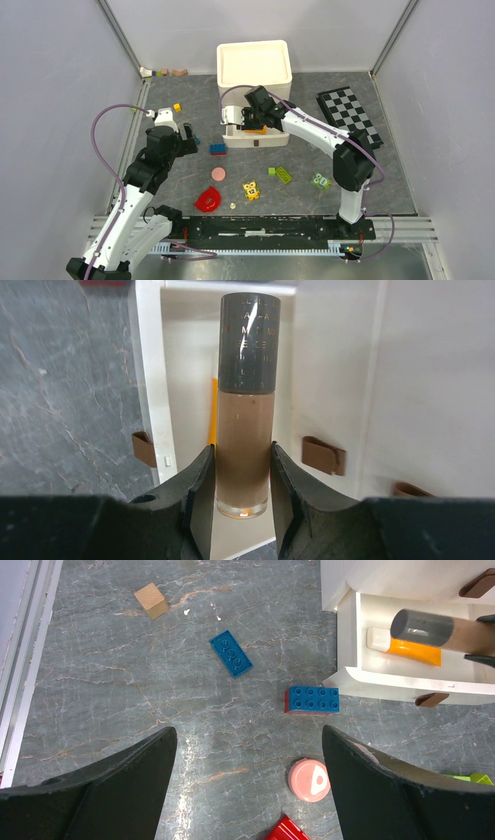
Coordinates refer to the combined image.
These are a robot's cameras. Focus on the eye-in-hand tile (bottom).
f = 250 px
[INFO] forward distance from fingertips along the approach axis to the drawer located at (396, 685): 12.0 centimeters
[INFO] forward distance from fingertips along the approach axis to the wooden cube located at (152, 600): 23.7 centimeters
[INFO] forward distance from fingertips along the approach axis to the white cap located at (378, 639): 21.2 centimeters
